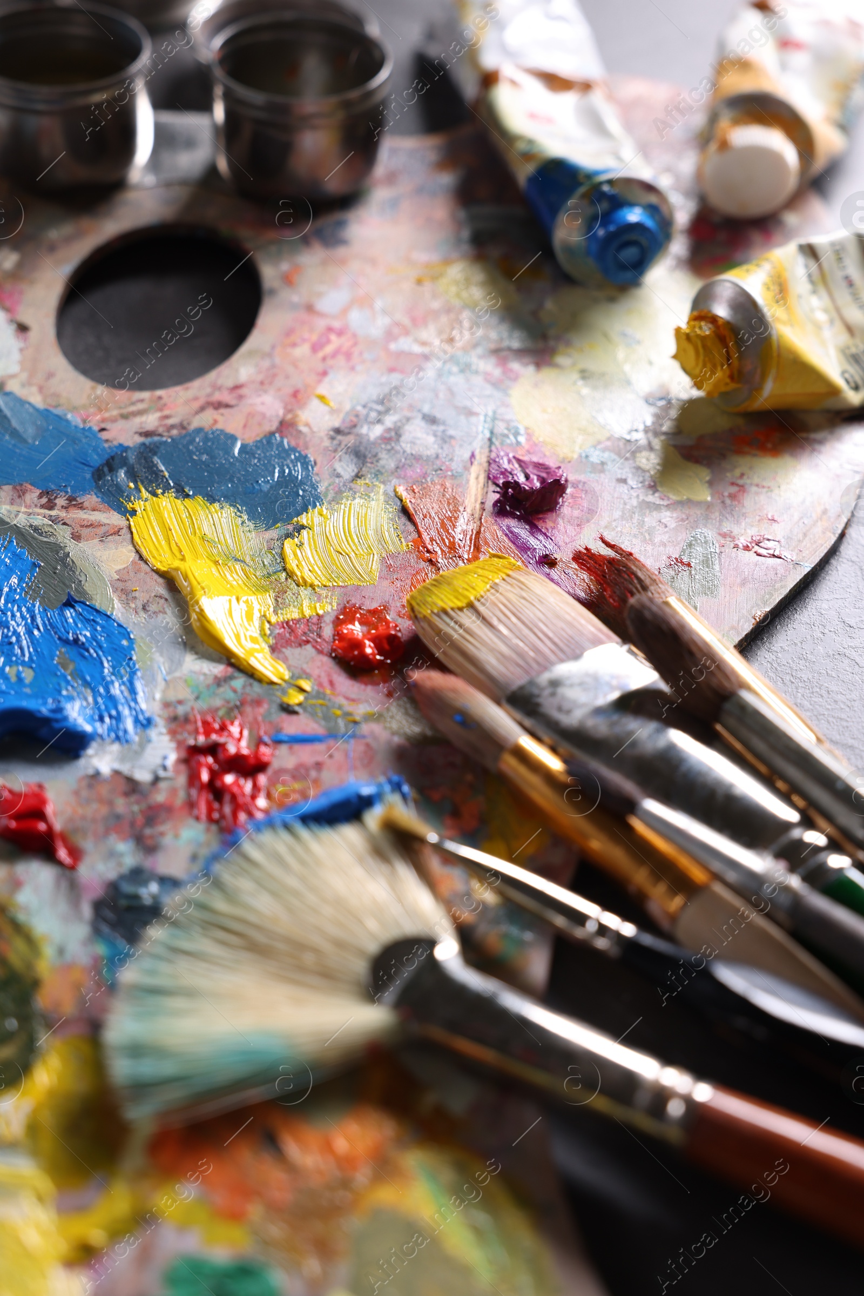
From the viewpoint of this photo, the blue tube cap at (612, 231) is 296 millimetres away.
Relative to the camera, the paint brush at (586, 695) sits at a depth of 225 millimetres.
Measured from the camera, the small metal jar at (298, 105) is 304 millimetres away.
The range from the camera to the white tube cap at (750, 171) is 317 millimetres.
When the spot at (95, 905) and the spot at (414, 369) are compared by distance to the camera, the closer is the spot at (95, 905).
